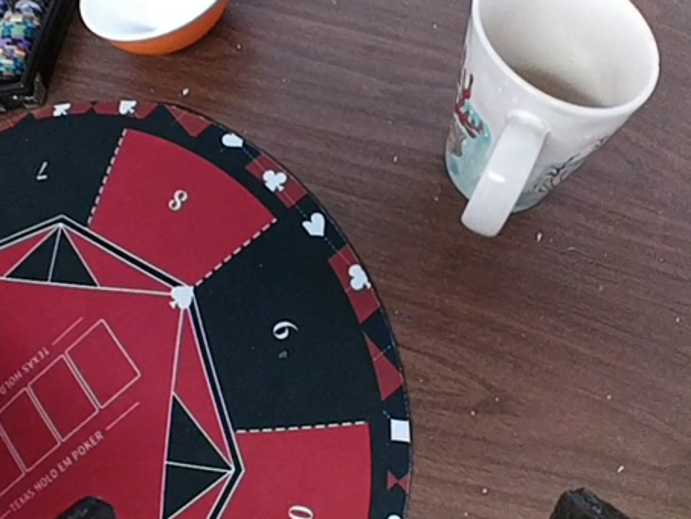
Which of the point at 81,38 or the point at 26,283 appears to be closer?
the point at 26,283

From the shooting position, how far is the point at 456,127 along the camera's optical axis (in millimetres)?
280

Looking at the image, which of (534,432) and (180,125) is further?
(180,125)

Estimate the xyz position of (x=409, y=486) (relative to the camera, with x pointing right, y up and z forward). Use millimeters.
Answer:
(38, -130, 279)

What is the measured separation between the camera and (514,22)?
246 mm

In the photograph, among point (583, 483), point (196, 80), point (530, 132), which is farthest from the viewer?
point (196, 80)

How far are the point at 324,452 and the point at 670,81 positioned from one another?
0.388 metres

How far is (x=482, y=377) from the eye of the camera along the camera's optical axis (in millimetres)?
296

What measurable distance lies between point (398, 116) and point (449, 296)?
127 mm

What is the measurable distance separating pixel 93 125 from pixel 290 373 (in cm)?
22.9

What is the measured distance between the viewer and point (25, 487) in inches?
10.73

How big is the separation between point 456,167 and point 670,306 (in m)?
0.178

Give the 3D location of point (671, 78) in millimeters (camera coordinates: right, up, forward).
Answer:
(274, 149, 356)

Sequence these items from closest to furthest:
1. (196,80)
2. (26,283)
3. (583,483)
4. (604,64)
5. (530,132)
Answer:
(530,132) < (604,64) < (583,483) < (26,283) < (196,80)

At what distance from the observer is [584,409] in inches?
11.40

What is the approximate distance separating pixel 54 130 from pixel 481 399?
0.354 metres

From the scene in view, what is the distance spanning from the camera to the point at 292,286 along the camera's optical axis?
0.309 meters

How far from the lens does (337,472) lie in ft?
0.918

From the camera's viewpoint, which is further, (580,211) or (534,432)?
(580,211)

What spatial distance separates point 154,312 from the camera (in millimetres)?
305

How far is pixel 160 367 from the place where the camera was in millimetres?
296

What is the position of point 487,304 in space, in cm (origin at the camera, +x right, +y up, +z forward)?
(8.6, -2.7, 30.8)

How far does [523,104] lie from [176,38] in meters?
0.236
